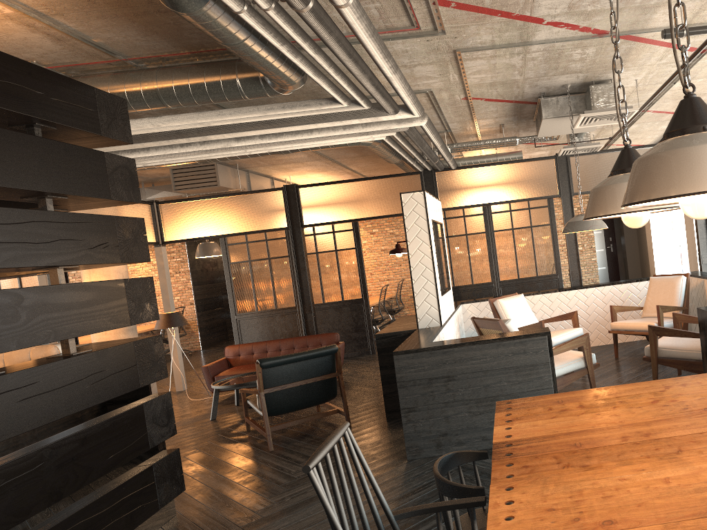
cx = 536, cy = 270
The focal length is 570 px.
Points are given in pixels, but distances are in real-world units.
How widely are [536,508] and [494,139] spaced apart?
21.6 feet

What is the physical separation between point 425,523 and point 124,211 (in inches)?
267

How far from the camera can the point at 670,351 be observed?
512cm

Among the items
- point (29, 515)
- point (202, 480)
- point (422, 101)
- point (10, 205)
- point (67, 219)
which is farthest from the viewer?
point (422, 101)

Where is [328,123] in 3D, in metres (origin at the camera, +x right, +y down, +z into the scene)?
(-1.76, -1.25, 4.87)

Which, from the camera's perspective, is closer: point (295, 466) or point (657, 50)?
point (295, 466)

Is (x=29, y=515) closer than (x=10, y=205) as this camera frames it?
Yes

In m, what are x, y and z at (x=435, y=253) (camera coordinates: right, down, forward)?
(-0.98, -0.17, 5.58)

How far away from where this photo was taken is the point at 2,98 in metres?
2.78

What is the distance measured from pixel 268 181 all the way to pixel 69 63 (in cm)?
543

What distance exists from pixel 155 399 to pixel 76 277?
39.3 feet

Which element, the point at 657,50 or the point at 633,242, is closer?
the point at 657,50

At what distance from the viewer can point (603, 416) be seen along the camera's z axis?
2.26m

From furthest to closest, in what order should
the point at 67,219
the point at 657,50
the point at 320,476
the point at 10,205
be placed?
the point at 657,50
the point at 10,205
the point at 67,219
the point at 320,476

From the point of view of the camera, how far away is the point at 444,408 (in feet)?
14.1

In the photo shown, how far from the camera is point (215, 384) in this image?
6431 mm

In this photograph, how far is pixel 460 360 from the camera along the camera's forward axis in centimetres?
428

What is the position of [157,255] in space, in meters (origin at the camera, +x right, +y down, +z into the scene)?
(-5.38, -0.21, 8.16)

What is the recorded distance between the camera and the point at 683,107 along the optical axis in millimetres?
1269

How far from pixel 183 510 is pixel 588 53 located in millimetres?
4684

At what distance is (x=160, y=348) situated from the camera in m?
3.77

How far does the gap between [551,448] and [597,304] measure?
5.87 m

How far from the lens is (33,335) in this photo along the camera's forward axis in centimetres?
279
